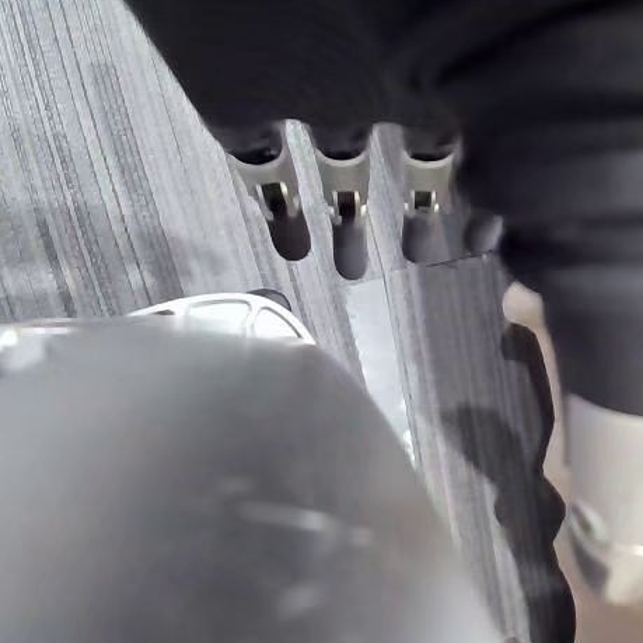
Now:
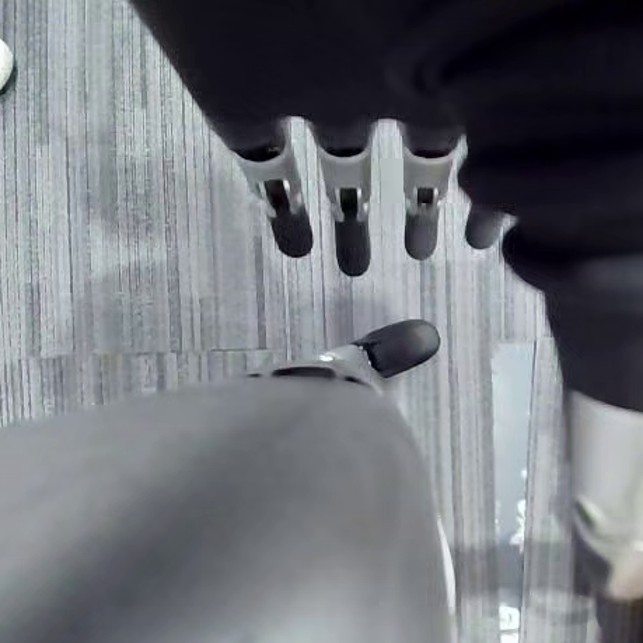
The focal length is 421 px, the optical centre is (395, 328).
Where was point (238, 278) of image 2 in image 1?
[33, 268]
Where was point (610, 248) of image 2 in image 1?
on the gripper
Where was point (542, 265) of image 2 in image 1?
on the gripper
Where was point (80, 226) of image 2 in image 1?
out of view
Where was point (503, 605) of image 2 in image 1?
hidden
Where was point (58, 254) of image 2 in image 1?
out of view
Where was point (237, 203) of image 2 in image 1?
[10, 183]
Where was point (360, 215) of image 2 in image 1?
on the gripper
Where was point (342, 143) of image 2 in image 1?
on the gripper
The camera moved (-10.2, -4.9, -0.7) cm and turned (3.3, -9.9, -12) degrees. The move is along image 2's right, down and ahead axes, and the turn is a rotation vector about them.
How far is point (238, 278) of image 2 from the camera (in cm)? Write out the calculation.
In image 1: (33, 268)
Lens distortion: small
Corrected for the turn = (33, 268) rotated by (-3.3, 9.9, 12) degrees = (161, 240)
Disparity in x = 161 - 238 = -77 px
Pixels from centre = 161 - 395 = -234 px
Depth = (focal length * move right - pixels from centre * move ahead) / disparity = (421 * (-10.2) - (-234) * (-0.7)) / (-77) = (-4294.2 - 163.8) / (-77) = -4458 / (-77) = 57.9 cm
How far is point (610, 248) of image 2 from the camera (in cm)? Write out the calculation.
In image 1: it moves with the camera, so can't triangulate
Estimated depth ~ 6.1 cm
